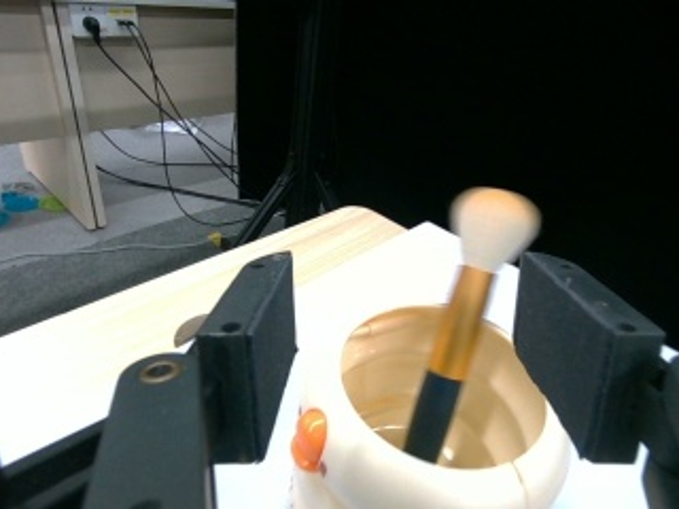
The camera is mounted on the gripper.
Prompt: How far is the spot at pixel column 378, row 96 from me, looking through this camera? (Unit: centimetres) No need to be exact.
Response: 109 cm

Prompt: Is the gap between the camera and the spot at pixel column 279, row 393 smaller than 20 cm?
Response: yes

Prompt: Where along the depth axis is the spot at pixel column 368, row 285, counting from the camera? (Unit: centimetres) No need to be exact.
Response: 38 cm

Prompt: Give me the direct distance from the spot at pixel column 378, row 96 to the spot at pixel column 279, row 393. (Unit: centimetres) No need to be exact.
Response: 109 cm

Prompt: The spot at pixel column 446, row 359 closer than 40 cm to the lens?
Response: yes

Prompt: Tell me the distance between the camera and the spot at pixel column 73, row 58. (Unit: centimetres) No need to be exact.
Response: 128 cm

Prompt: depth check: the spot at pixel column 58, row 145 vs the spot at pixel column 223, row 312, which is farther
Response: the spot at pixel column 58, row 145

